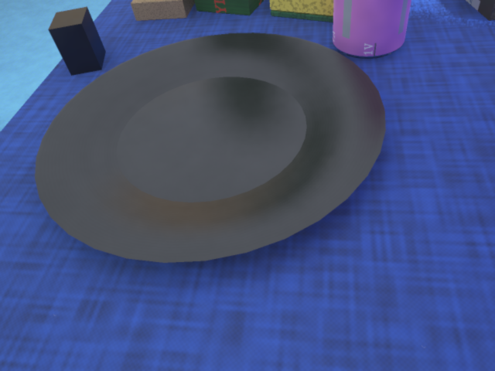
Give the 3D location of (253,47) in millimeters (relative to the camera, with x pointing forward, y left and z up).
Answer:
(380, -5, 131)

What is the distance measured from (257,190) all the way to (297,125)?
0.238 feet

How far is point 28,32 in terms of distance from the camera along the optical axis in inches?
96.94

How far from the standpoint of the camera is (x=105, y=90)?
0.359 m

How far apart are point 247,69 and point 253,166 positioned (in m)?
0.126

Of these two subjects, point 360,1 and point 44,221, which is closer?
point 44,221

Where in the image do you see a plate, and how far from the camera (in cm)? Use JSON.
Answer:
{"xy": [209, 147], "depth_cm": 30.4}

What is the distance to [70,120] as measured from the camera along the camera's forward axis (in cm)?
33.2

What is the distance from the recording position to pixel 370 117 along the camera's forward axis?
0.935ft

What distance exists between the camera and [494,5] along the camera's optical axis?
374mm

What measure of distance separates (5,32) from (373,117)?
2.891 metres

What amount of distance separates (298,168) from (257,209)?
4.6 cm

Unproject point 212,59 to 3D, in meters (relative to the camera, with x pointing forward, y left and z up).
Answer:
(0.381, 0.033, 0.120)

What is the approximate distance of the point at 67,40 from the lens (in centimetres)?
39.0

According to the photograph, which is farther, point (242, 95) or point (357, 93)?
point (242, 95)

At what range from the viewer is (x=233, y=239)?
228 millimetres

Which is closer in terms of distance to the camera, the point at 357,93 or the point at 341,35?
the point at 357,93

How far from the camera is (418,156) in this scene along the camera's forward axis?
276 mm
